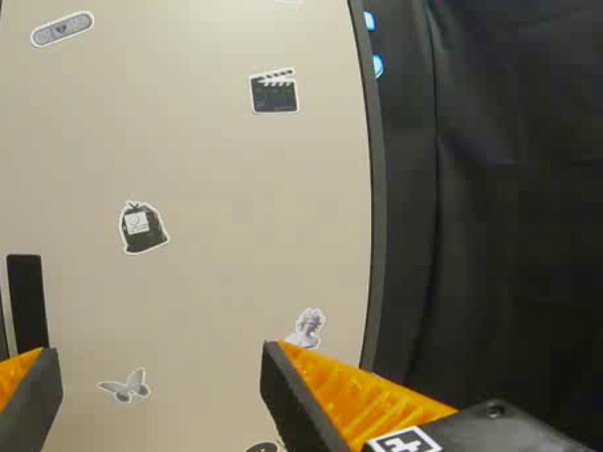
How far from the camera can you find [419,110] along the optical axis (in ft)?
3.903

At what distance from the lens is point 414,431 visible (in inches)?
3.50

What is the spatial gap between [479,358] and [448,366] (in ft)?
0.327

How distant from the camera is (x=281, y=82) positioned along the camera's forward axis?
0.377 metres

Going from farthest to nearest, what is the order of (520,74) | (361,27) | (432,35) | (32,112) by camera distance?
(432,35) → (520,74) → (361,27) → (32,112)

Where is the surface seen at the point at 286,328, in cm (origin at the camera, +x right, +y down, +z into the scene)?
(-0.9, 11.1, 40.7)

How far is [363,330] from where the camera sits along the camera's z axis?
0.433 meters

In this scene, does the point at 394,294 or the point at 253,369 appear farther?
the point at 394,294

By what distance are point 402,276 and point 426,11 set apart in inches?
35.17

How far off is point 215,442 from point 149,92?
40.7cm

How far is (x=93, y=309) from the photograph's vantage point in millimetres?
346

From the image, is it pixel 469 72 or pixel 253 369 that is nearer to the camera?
pixel 253 369

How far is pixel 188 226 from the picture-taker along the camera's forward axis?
1.197ft

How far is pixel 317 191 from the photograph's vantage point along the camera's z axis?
399mm

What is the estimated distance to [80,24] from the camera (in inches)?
12.23

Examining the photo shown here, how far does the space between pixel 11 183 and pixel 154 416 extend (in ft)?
0.964

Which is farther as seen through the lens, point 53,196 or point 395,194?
point 395,194

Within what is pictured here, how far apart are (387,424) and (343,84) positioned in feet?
1.192

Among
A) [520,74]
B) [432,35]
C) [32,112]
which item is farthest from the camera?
[432,35]

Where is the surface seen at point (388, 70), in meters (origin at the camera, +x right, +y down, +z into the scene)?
(0.273, -0.480, 1.151)

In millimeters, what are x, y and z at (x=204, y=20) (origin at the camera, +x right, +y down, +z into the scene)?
(-78, -214, 349)

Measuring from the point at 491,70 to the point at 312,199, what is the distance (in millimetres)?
934

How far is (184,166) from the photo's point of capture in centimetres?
35.8
